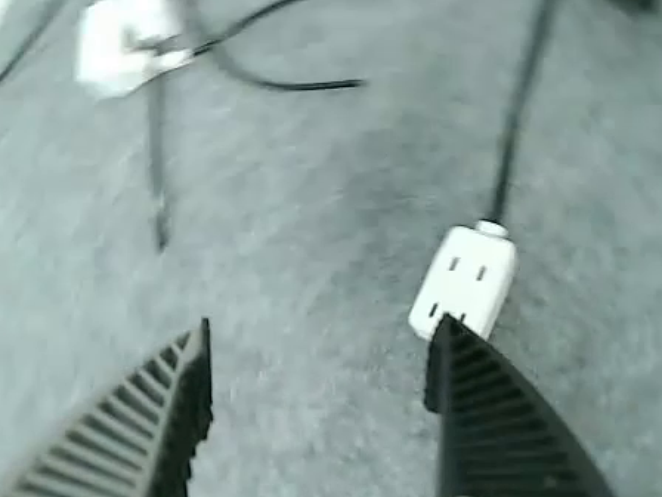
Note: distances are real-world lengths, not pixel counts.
Please give distance of the spot at pixel 30,117 from the spot at pixel 319,463.
=> 30.1 cm
Compute the depth of the spot at pixel 371,231 in camera coordinates.
=> 32.7 cm
Tell me the distance from the viewpoint to the spot at pixel 319,463.
=> 31.3 cm
The spot at pixel 571,122 from the spot at pixel 142,102, distance?
=> 24.5 cm
How much distance separates the camera from the spot at pixel 142,102?
=> 40.1 cm
what is distance of the spot at pixel 321,366 to the camera
=> 32.3 cm
From the camera's point of view, which is nearer: the spot at pixel 30,117 or the spot at pixel 571,122?
=> the spot at pixel 571,122
